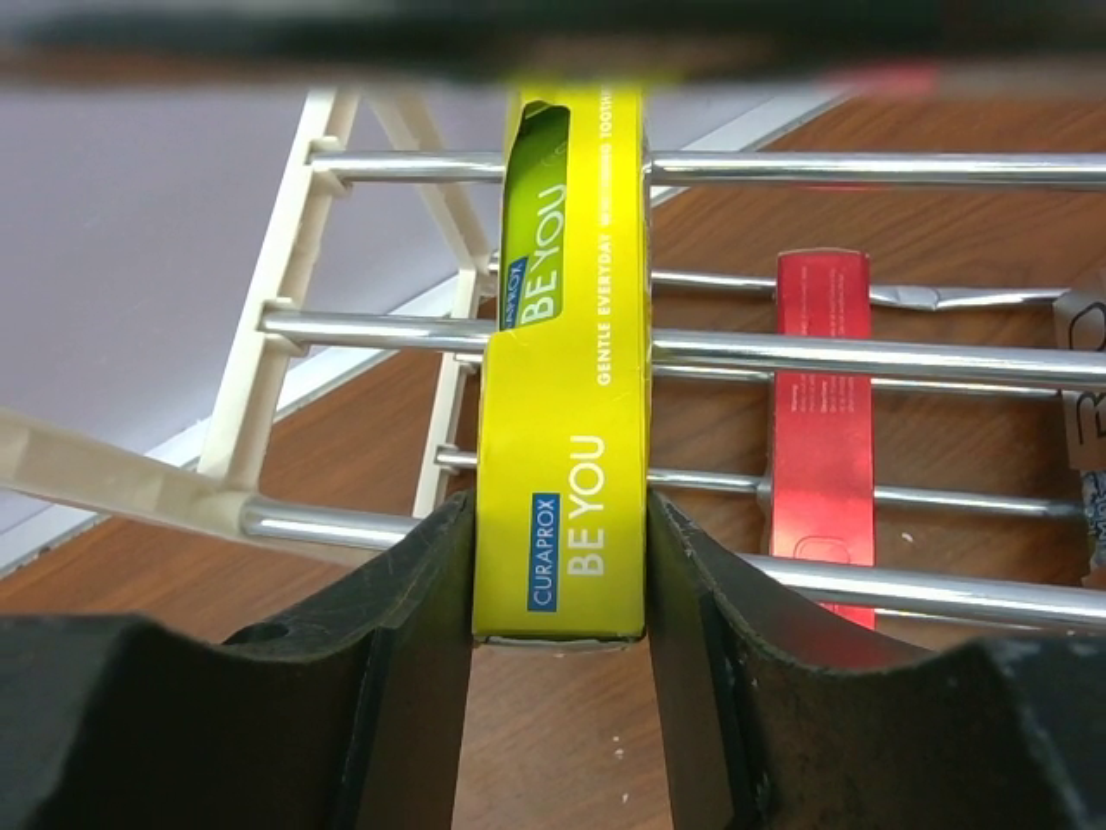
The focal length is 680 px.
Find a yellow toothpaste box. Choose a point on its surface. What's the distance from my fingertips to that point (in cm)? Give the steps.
Where the fingertips would meet: at (560, 507), depth ≈ 14.9 cm
Yellow toothpaste box: at (565, 362), depth ≈ 14.1 cm
Forward = object depth − fingertip depth = 14.1 − 14.9 = -0.8 cm
Right of the fingertips ≈ 0.1 cm
Down from the fingertips ≈ -3.1 cm
Total distance = √(forward² + right² + down²) = √((-0.8)² + 0.1² + (-3.1)²) = 3.2 cm
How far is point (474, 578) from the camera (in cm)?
12.9
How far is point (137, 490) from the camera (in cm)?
15.8
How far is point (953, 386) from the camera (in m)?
0.360
